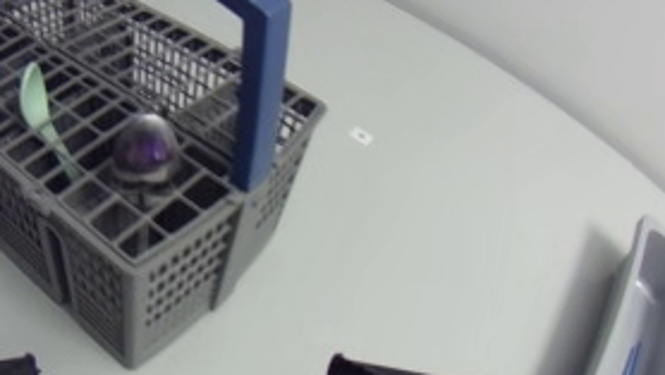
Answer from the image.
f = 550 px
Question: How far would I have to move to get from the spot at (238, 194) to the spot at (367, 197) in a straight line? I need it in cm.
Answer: 20.6 centimeters

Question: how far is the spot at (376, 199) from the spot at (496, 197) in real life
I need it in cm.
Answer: 12.5 centimeters

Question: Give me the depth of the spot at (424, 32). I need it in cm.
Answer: 64.5 centimeters

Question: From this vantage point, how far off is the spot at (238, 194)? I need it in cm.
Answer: 23.5 centimeters

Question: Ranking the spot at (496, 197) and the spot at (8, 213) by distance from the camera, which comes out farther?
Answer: The spot at (496, 197)

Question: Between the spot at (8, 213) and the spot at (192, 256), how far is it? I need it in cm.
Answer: 11.1 centimeters

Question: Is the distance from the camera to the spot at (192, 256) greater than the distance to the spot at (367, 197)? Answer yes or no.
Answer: No

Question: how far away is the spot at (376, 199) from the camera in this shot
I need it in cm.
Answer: 43.0 centimeters

